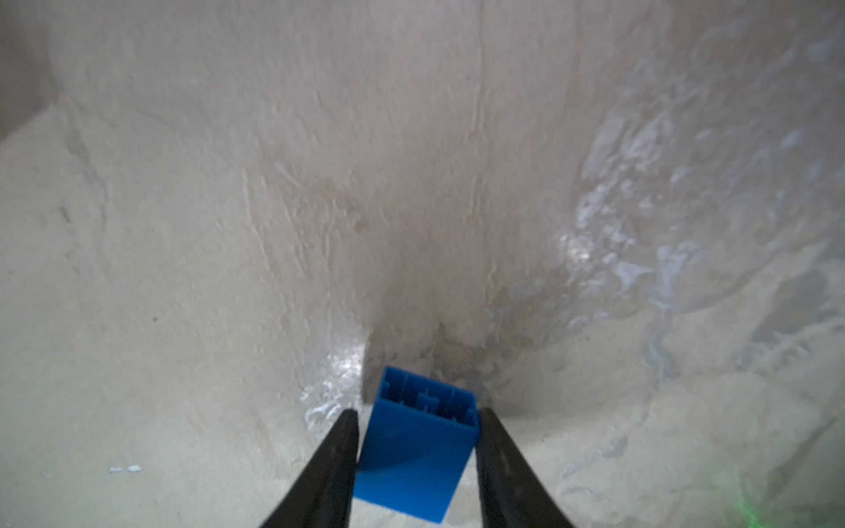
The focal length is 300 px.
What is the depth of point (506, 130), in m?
0.08
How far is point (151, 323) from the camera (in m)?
0.10
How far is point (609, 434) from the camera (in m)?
0.10
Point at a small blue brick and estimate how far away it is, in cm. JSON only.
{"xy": [420, 438], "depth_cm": 8.7}
